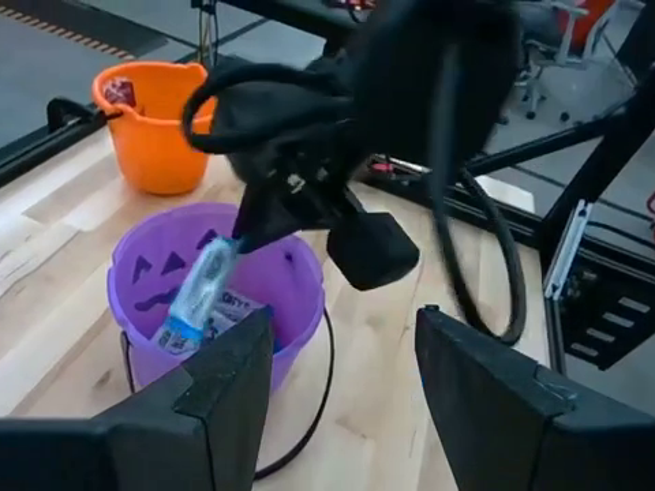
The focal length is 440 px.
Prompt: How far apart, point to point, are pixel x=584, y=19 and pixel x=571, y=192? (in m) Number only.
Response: 3.602

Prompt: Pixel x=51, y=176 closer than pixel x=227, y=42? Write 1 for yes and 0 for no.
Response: 1

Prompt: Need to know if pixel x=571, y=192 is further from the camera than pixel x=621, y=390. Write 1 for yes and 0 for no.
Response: 0

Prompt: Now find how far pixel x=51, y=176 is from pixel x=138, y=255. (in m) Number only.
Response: 0.311

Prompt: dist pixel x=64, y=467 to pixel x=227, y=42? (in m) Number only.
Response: 3.639

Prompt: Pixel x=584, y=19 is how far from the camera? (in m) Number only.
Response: 3.460

